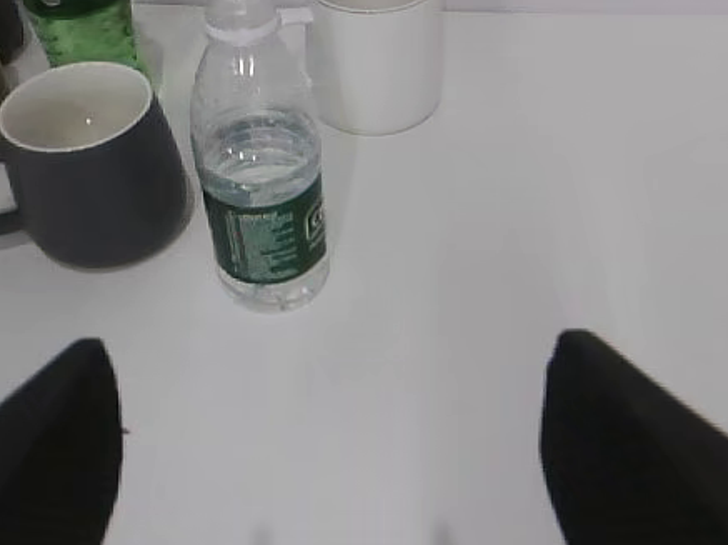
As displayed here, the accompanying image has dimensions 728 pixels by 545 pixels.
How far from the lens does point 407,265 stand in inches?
16.99

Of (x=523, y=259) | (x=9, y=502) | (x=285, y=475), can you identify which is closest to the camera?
(x=9, y=502)

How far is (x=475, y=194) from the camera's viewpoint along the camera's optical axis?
1.532 ft

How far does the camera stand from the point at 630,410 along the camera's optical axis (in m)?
0.094

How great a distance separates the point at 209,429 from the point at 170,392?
1.11 inches

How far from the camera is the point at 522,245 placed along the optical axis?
43.7 cm

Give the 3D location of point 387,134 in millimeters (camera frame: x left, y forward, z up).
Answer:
(-15, 510, 87)

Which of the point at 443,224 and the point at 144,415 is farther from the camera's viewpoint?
the point at 443,224

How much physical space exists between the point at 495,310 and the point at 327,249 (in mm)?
97

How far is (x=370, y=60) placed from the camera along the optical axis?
1.554ft

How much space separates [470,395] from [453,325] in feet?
0.133

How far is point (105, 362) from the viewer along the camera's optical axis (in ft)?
0.375

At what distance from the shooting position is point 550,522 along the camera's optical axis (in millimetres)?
336

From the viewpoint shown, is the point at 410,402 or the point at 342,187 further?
the point at 342,187

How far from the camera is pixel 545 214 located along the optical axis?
17.85 inches

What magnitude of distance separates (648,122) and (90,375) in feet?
1.520

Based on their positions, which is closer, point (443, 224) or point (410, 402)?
point (410, 402)

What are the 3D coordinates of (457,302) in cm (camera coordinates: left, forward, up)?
(-4.7, 41.2, -1.5)

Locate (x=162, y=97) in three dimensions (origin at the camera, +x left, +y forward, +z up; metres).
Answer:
(0.138, 0.553, 0.120)

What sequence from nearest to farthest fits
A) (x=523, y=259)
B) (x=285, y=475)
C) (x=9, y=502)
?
1. (x=9, y=502)
2. (x=285, y=475)
3. (x=523, y=259)

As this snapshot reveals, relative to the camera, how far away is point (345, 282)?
42.5 cm

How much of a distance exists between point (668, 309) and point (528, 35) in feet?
0.846

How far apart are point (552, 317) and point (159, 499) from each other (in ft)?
0.656
